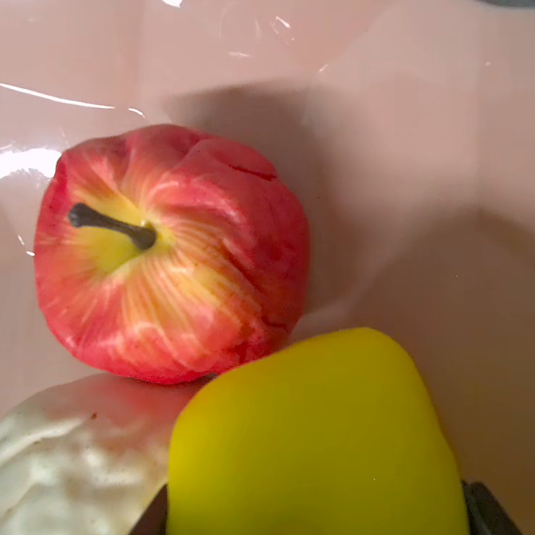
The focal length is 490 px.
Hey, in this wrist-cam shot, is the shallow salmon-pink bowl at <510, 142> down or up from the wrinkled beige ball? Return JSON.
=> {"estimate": "up"}
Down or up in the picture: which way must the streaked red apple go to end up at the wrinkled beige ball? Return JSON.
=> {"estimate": "down"}
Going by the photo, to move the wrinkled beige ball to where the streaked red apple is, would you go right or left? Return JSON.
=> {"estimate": "right"}
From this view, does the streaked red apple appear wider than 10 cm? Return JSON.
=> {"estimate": false}
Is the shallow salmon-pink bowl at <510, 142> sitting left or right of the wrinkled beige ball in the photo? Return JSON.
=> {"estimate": "right"}
